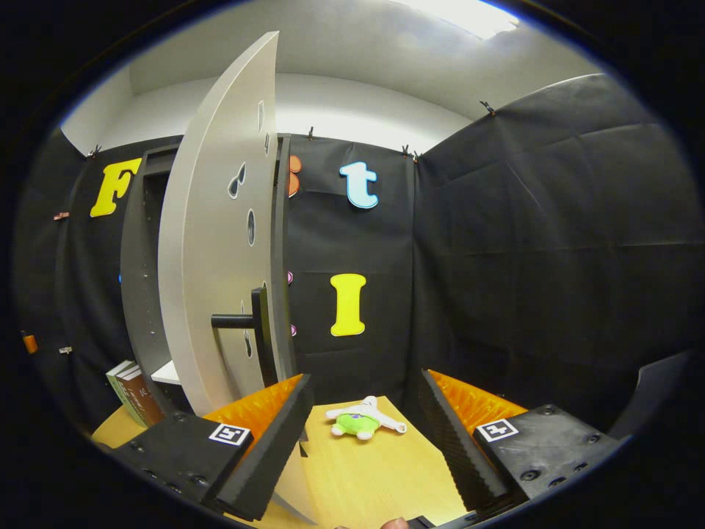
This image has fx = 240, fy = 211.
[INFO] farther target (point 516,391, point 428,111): point 428,111
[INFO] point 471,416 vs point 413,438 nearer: point 471,416
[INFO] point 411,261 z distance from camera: 1031 millimeters
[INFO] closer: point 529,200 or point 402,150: point 529,200
